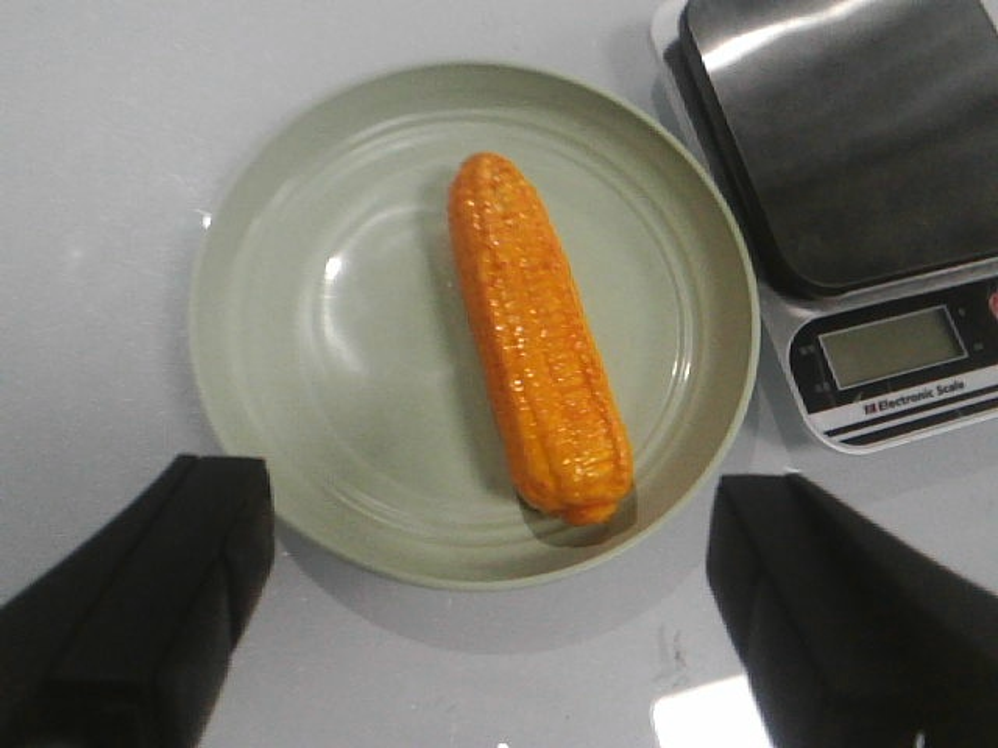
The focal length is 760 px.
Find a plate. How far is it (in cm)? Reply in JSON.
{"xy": [314, 312], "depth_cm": 27.9}
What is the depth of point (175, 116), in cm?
31.0
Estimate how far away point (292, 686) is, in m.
0.247
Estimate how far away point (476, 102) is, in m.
0.306
